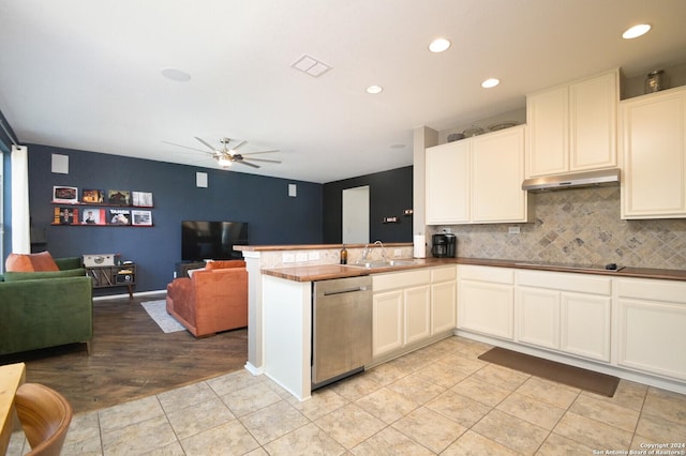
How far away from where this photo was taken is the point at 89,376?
8.86 ft

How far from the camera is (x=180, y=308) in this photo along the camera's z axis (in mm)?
4152

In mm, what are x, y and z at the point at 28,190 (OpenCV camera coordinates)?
(-5080, -614, 5016)

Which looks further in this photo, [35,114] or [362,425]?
[35,114]

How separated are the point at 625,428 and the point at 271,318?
2.52 m

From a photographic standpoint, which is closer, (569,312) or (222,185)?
(569,312)

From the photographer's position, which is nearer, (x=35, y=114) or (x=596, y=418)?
(x=596, y=418)

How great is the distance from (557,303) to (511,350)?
0.72 metres

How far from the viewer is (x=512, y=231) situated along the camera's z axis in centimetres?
371

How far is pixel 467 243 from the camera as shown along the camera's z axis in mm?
4121

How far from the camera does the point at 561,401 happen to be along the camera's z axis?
225 cm

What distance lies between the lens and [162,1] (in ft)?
6.36

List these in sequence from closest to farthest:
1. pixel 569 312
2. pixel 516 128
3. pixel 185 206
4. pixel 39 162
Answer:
pixel 569 312 < pixel 516 128 < pixel 39 162 < pixel 185 206

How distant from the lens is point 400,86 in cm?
306

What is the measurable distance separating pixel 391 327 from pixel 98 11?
3.23m

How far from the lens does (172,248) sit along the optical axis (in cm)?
646

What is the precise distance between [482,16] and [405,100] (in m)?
1.35

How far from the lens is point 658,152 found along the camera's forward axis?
2.58 m

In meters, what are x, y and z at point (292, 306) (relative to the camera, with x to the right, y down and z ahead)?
(-0.39, 0.61, 2.39)

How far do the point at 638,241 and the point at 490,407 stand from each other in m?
2.17

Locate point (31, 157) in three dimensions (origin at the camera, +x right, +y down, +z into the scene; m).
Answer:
(-5.20, -1.17, 5.19)

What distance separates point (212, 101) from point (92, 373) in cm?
288

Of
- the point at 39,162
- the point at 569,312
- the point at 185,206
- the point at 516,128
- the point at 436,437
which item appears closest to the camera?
the point at 436,437
